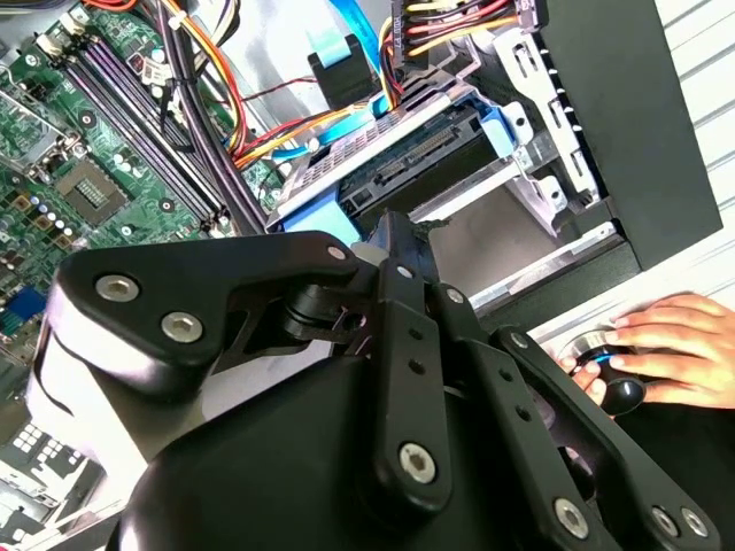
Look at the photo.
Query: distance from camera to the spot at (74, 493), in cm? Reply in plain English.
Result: Looking through the camera, the spot at (74, 493) is about 32.4 centimetres away.
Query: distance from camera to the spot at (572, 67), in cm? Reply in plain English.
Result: Looking through the camera, the spot at (572, 67) is about 15.4 centimetres away.
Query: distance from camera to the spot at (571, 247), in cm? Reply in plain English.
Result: Looking through the camera, the spot at (571, 247) is about 19.3 centimetres away.
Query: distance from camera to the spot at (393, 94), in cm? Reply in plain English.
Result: Looking through the camera, the spot at (393, 94) is about 21.9 centimetres away.
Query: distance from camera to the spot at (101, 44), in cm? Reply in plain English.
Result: Looking through the camera, the spot at (101, 44) is about 28.2 centimetres away.
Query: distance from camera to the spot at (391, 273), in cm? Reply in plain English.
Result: Looking through the camera, the spot at (391, 273) is about 11.7 centimetres away.
